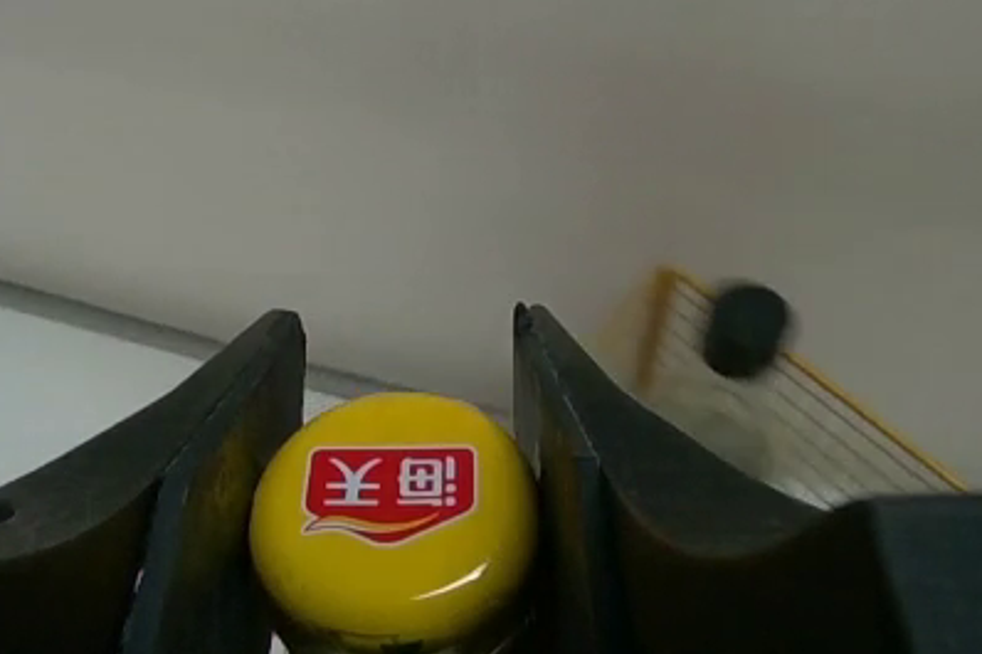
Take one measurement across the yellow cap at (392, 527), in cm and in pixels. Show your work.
Actual size ≈ 2.8 cm
Edges: (392, 396), (392, 642)
Size in pixels = 642 − 396 = 246 px
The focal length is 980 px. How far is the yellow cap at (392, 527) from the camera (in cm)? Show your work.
Distance = focal length × actual size ÷ size in pixels = 980 × 2.8 ÷ 246 = 11.2 cm
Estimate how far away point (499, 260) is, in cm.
58.1
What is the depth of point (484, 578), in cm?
10.0
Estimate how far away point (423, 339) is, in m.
0.650
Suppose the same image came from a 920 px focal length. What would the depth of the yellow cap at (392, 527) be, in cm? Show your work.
Distance = focal length × actual size ÷ size in pixels = 920 × 2.8 ÷ 246 = 10.5 cm
